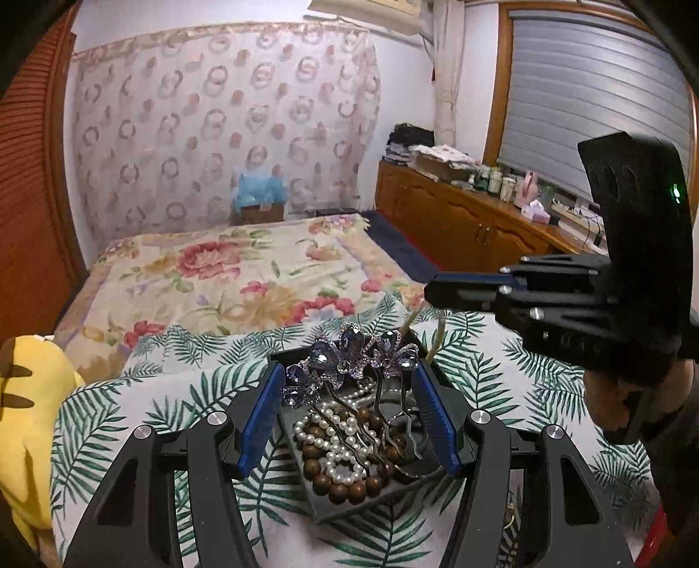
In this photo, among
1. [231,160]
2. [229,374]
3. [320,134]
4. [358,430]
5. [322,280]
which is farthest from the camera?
[320,134]

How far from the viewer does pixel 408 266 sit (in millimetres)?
1042

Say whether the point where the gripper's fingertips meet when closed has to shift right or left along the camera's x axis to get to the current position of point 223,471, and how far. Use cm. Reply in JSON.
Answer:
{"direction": "left", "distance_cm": 3.3}

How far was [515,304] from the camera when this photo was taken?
112 millimetres

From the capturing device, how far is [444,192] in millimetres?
1511

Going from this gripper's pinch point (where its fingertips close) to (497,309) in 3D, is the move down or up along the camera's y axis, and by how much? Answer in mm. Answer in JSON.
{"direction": "up", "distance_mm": 29}

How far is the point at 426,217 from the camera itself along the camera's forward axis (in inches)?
67.20

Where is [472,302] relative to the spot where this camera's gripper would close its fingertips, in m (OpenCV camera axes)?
(0.066, -0.032, 0.003)

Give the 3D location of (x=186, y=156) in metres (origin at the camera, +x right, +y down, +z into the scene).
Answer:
(-1.084, -0.945, 1.373)

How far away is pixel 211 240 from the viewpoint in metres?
1.049

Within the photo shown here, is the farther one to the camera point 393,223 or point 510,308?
point 393,223

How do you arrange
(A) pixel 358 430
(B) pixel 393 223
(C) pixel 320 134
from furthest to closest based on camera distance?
(B) pixel 393 223
(C) pixel 320 134
(A) pixel 358 430

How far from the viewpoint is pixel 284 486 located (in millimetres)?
162

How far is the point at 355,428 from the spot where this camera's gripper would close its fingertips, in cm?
9.0

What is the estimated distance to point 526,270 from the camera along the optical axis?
142 millimetres

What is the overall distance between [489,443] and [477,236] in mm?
1523

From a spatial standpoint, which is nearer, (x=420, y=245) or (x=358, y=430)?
(x=358, y=430)

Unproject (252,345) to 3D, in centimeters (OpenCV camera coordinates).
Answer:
(-23.3, 11.5, 61.2)

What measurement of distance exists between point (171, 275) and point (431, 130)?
2094 mm

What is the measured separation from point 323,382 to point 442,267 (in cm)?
168.1

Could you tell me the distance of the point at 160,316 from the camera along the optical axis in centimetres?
65.0

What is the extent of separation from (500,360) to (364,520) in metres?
0.243

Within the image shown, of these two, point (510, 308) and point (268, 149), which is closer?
point (510, 308)

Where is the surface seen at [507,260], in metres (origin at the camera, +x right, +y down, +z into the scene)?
(0.822, -0.194, 1.211)

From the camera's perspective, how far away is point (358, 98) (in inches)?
63.13

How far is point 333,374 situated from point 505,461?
0.075 m

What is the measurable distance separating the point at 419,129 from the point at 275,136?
1088 mm
